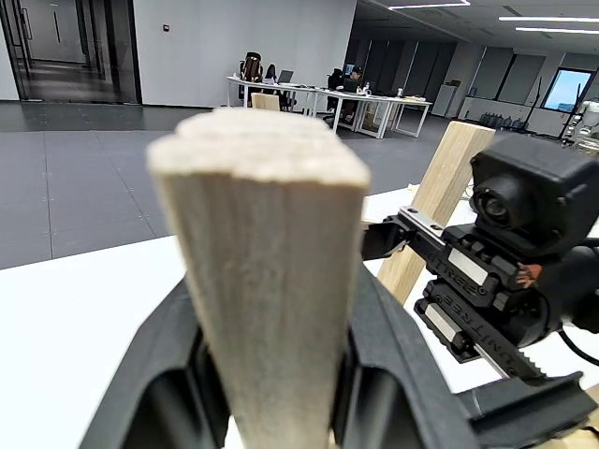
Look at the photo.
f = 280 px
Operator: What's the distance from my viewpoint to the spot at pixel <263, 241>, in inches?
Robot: 1.8
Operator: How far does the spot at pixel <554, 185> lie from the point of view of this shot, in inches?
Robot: 4.9
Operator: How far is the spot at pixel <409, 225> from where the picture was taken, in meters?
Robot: 0.190
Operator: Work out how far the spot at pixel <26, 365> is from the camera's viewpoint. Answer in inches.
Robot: 9.6
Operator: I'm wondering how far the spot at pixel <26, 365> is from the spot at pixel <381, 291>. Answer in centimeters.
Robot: 32.5
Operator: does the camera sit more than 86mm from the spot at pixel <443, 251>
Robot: Yes.
